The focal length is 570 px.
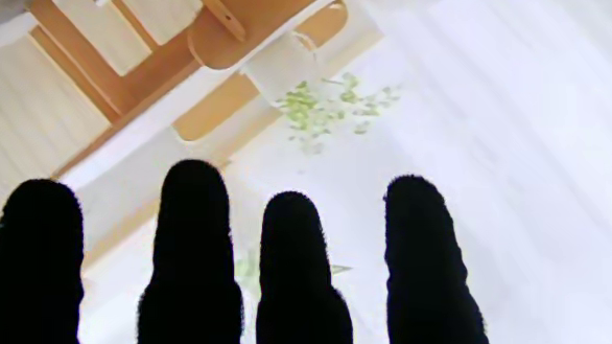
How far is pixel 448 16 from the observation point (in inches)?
14.99

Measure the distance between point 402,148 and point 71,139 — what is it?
0.227m

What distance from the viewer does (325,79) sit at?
0.380m

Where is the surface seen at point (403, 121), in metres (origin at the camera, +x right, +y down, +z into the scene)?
(0.064, -0.033, 0.373)

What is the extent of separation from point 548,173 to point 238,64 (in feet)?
0.716

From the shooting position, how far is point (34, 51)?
0.404 m

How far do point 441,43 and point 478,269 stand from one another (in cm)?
14.9

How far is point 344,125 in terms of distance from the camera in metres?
0.376

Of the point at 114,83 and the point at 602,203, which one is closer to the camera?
the point at 602,203

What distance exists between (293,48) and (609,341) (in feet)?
0.889

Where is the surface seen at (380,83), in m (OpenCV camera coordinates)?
(0.050, -0.060, 0.376)

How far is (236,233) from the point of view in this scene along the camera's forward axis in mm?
380

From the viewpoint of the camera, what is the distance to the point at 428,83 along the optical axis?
1.229ft

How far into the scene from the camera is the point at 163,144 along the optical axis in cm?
39.4

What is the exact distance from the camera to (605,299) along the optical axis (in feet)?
1.179

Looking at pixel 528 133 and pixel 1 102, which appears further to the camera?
pixel 1 102

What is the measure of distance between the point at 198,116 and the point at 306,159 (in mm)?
80

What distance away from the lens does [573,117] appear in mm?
371

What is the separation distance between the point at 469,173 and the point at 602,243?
9.4 cm

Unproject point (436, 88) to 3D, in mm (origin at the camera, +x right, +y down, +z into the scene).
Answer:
(87, -56, 374)
